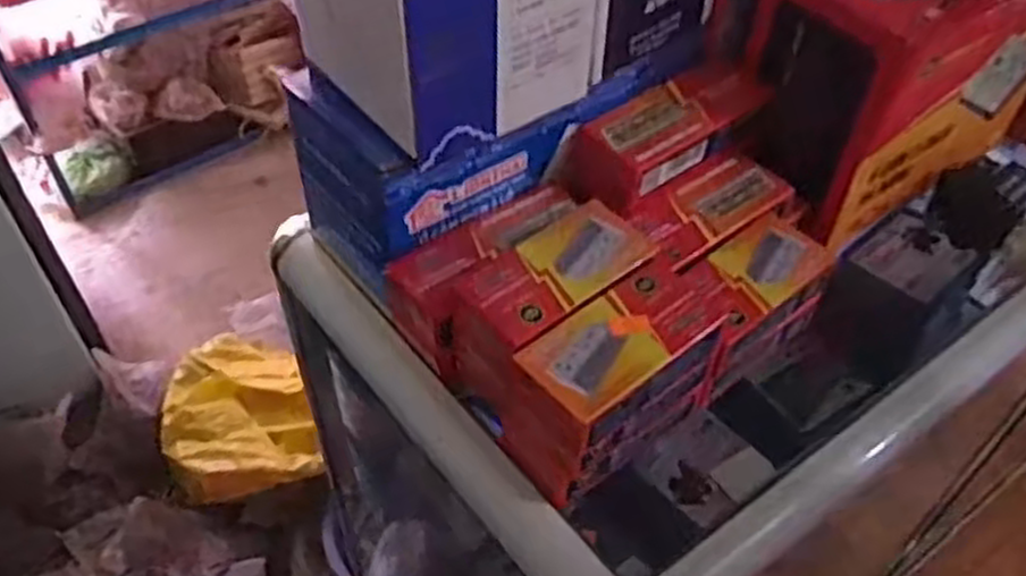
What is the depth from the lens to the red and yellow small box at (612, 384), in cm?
48.8
